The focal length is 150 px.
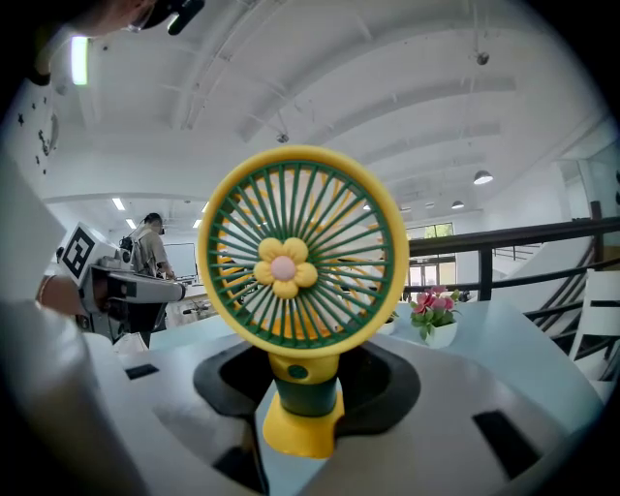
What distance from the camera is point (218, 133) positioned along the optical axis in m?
2.015

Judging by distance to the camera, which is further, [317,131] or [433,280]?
[433,280]

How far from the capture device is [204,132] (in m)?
1.816

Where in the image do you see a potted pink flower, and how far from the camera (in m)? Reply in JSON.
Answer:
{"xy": [432, 315], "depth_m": 0.237}

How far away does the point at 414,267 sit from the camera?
225.58 inches

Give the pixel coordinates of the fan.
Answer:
[300, 259]

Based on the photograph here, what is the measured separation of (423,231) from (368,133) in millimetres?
4357

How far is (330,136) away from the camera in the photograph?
9.049 ft

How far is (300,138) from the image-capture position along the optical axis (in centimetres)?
279.7

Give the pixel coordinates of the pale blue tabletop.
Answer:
(528, 339)

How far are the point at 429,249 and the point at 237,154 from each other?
3382 millimetres

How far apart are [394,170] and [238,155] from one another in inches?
174.24

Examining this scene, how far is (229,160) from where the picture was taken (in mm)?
2347

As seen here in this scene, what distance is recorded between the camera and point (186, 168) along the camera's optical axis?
1.792 m

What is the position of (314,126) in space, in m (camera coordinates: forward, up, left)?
(2.492, 2.641, -0.088)

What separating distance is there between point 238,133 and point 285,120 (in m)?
0.934

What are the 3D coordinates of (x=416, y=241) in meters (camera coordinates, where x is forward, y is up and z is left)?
(0.589, 0.054, -0.486)

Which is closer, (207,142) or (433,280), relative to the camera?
(207,142)

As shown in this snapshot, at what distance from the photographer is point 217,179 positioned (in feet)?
7.418

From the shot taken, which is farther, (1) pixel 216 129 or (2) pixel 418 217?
(2) pixel 418 217
